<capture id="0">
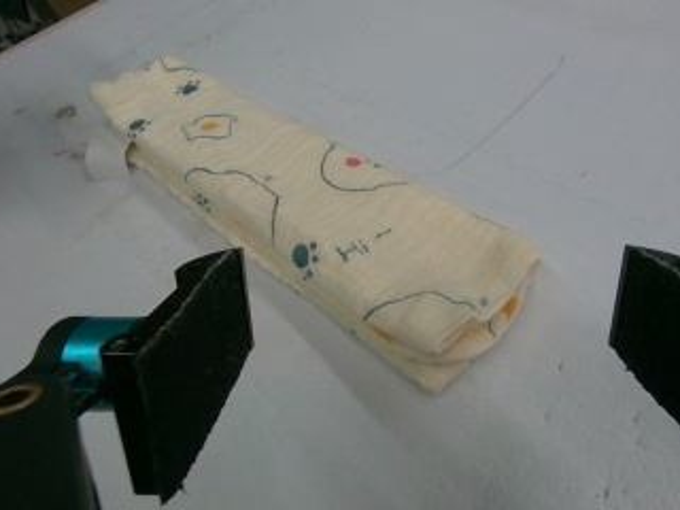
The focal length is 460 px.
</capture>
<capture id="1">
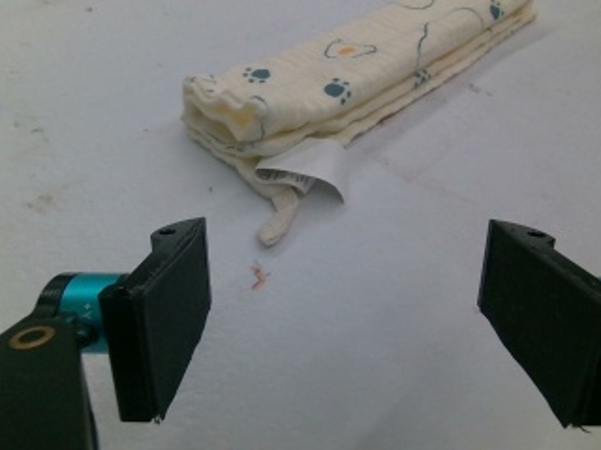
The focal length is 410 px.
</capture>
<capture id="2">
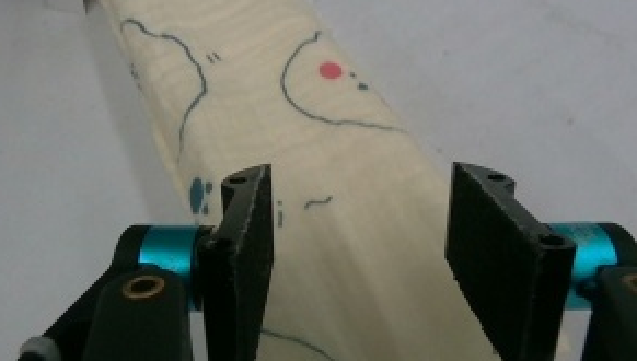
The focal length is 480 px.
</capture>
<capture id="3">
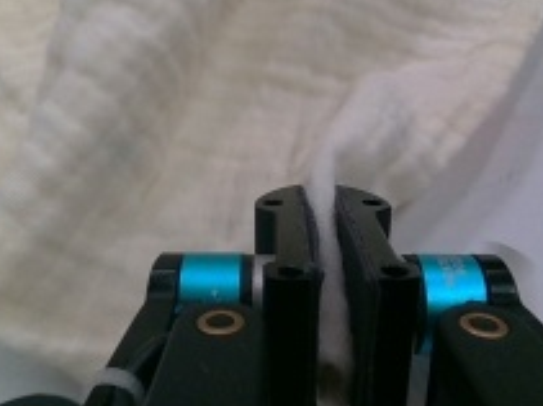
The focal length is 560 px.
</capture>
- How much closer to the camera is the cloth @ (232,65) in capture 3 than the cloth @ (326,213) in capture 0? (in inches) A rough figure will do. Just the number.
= 2
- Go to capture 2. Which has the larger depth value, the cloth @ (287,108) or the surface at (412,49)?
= surface at (412,49)
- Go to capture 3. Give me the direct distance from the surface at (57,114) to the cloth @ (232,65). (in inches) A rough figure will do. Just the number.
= 2
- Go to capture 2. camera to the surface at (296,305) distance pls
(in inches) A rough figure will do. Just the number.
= 4
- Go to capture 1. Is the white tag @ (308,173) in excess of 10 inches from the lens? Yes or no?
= No.
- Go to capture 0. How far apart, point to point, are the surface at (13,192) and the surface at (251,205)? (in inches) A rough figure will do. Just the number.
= 8
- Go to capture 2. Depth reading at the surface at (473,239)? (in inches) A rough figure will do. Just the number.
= 3
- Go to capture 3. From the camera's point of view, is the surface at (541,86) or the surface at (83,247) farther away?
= surface at (541,86)
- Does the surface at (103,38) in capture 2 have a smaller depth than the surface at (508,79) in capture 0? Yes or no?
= Yes.
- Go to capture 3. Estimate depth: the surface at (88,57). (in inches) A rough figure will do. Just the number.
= 5
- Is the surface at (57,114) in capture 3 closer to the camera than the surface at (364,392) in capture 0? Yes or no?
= Yes.
